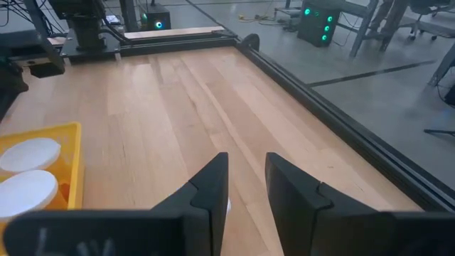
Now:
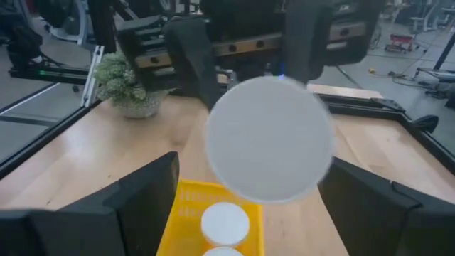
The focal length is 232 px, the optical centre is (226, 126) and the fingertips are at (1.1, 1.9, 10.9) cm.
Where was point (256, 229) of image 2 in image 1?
[71, 152]
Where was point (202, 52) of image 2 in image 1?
out of view
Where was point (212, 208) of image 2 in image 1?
[14, 147]
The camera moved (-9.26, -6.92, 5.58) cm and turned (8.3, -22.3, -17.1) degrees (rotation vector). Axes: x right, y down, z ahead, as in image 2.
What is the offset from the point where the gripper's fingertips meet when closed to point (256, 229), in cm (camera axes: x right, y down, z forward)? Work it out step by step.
Same point in image 1: (71, 152)
Lens distortion: small
Corrected for the turn = (71, 152) rotated by (-8.3, 22.3, 17.1) degrees = (172, 152)
Disparity in x = 172 - 256 = -84 px
Pixels from centre = 172 - 226 = -54 px
Depth = (focal length * move right - pixels from centre * move ahead) / disparity = (232 * (-9.26) - (-54) * 5.58) / (-84) = (-2148.32 - (-301.32)) / (-84) = -1847 / (-84) = 22.0 cm
Right of the camera = (x - centre x) * depth / focal length = (256 - 226) * 22.0 / 232 = 2.8 cm
Down from the camera = (y - centre y) * depth / focal length = (229 - 126) * 22.0 / 232 = 9.8 cm
From the fingertips = (right, down, depth) - fingertips = (2.8, 9.8, 22.0) - (1.1, 1.9, 10.9) = (1.7, 7.9, 11.1) cm
Between the fingers? no
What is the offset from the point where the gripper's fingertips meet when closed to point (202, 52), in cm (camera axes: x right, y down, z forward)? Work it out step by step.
Same point in image 1: out of view, so can't triangulate
Depth: about 14.4 cm
Right of the camera = (x - centre x) * depth / focal length = (202 - 226) * 14.4 / 232 = -1.5 cm
Down from the camera = (y - centre y) * depth / focal length = (52 - 126) * 14.4 / 232 = -4.6 cm
From the fingertips = (right, down, depth) - fingertips = (-1.5, -4.6, 14.4) - (1.1, 1.9, 10.9) = (-2.6, -6.5, 3.5) cm
Between the fingers? no
